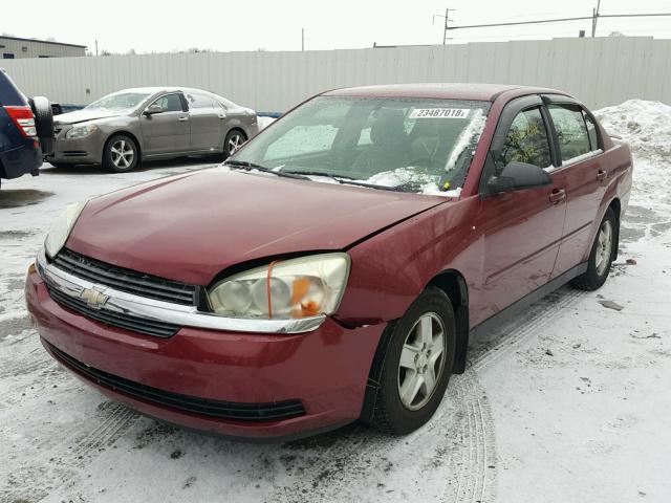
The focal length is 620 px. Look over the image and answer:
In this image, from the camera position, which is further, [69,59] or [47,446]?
[69,59]

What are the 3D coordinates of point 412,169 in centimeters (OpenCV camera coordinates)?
(39, -42, 314)

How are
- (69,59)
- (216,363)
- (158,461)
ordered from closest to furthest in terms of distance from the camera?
(216,363)
(158,461)
(69,59)

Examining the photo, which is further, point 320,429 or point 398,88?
point 398,88

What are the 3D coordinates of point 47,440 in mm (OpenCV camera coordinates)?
(-1230, 809, 2662)

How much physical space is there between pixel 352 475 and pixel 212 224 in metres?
1.15

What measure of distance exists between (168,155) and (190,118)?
0.79 m

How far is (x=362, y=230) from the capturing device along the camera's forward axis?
8.03 ft

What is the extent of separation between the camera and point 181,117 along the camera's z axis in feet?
37.0

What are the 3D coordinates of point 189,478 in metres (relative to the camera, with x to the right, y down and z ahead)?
(-0.57, 0.89, 2.43)

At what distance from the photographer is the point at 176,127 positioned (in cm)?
1127

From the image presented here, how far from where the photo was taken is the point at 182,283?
2.23 meters

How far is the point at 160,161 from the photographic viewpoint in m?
12.4

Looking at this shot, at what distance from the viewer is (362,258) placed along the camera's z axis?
232 centimetres

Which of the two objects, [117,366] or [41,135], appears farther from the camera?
[41,135]

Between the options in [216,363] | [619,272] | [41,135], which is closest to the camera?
[216,363]

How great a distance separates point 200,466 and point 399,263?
1.14 m

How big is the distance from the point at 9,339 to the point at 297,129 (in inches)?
83.1

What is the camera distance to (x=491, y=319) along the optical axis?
3.30 meters

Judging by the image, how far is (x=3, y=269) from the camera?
4.89 m

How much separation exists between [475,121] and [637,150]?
8755mm

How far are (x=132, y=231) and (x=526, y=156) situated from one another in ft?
7.28

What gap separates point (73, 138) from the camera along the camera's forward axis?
10.1 meters
